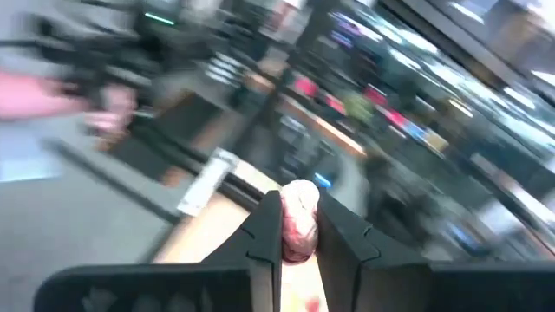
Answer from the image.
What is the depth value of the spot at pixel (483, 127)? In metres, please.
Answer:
3.364 metres.
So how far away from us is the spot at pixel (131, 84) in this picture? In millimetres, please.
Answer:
494 millimetres.
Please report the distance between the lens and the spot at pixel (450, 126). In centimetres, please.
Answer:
343.3 centimetres.
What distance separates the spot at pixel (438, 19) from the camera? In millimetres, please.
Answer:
3058 millimetres.
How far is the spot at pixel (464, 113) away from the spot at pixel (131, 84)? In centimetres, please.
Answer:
381.1 centimetres.
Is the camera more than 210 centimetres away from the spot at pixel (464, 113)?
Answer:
Yes.
